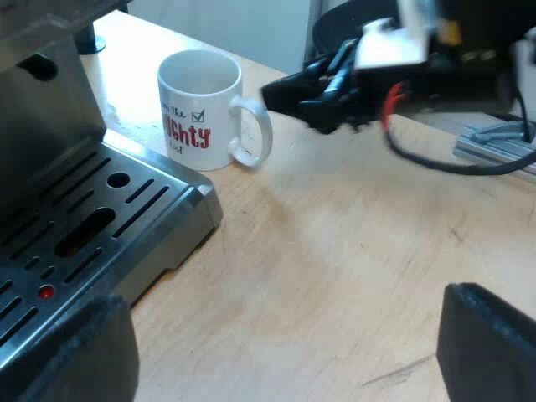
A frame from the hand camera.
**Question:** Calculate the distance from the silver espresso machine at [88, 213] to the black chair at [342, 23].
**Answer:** 83.7 centimetres.

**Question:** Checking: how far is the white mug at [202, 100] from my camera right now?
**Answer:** 45.7 centimetres.

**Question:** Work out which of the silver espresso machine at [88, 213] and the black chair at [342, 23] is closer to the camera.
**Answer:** The silver espresso machine.

